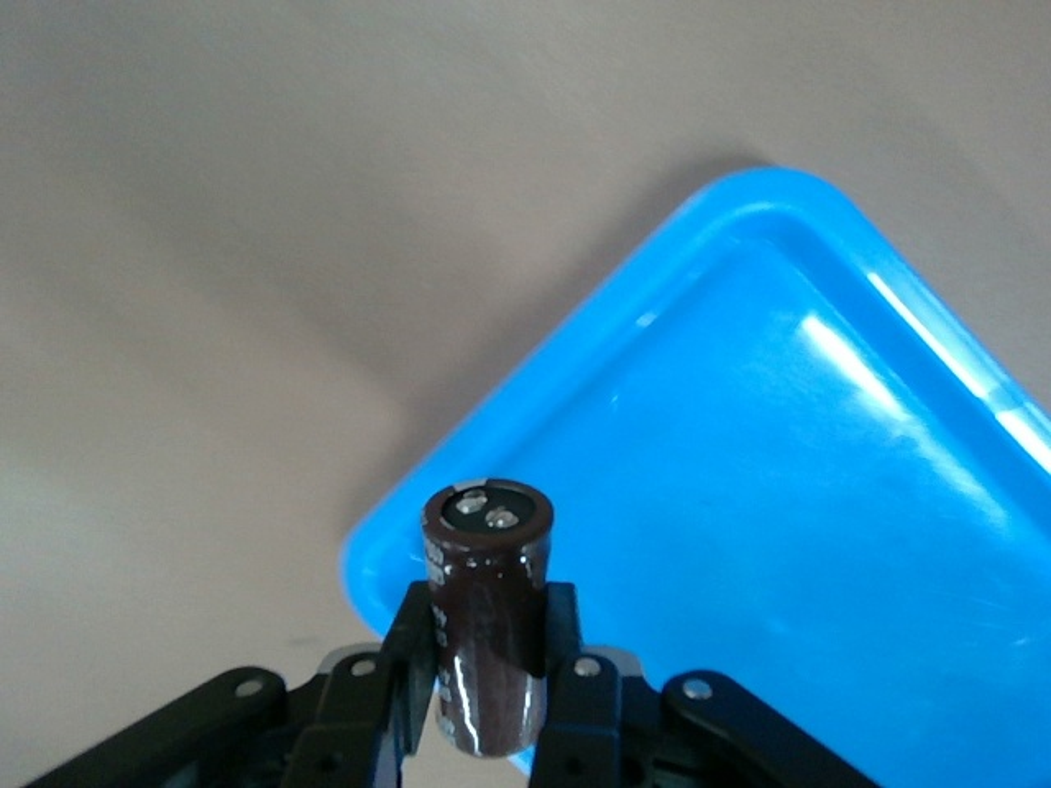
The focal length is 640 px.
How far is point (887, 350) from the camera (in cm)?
23.7
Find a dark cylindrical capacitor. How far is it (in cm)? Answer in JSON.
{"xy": [486, 529], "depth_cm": 14.0}
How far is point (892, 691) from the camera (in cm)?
28.4
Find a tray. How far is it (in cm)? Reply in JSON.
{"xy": [785, 460], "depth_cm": 26.2}
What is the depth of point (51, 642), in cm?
37.6
